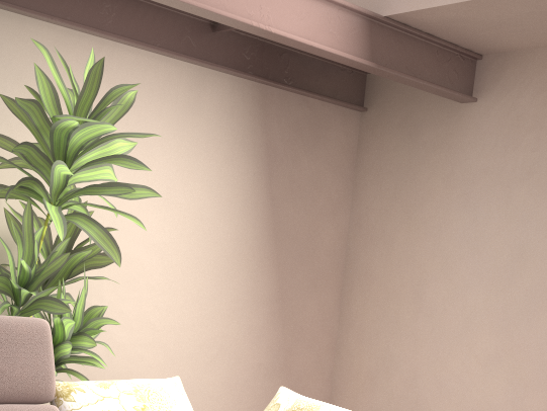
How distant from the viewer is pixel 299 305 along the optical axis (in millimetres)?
4752

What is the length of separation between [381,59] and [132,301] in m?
1.47

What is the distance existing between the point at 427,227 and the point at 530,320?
0.76 metres

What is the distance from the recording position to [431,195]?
4.59m

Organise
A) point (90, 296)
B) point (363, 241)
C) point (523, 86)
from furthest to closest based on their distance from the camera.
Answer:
point (363, 241) > point (523, 86) > point (90, 296)

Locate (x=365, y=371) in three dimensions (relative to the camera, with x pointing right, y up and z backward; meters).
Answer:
(0.48, -0.85, -4.75)

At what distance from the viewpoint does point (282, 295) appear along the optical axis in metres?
4.67

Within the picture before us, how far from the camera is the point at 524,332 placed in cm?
408

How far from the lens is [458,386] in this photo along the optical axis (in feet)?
14.1

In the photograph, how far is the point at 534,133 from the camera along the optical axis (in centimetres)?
421

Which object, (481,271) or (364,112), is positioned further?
(364,112)

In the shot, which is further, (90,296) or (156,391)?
(90,296)

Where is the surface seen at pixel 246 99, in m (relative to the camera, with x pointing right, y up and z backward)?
(-0.13, 0.47, -4.51)

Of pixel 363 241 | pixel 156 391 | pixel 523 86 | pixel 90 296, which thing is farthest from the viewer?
pixel 363 241

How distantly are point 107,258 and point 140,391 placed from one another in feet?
2.54

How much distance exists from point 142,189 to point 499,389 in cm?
194

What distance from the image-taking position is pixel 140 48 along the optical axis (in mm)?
4109

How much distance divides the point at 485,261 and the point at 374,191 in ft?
2.65

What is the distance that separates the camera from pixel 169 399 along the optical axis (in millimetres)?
2979

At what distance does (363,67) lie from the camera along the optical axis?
13.2 feet

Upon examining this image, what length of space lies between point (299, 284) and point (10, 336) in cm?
223

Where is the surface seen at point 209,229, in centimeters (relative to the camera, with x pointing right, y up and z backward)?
(-30, -11, -437)

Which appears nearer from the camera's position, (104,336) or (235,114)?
(104,336)
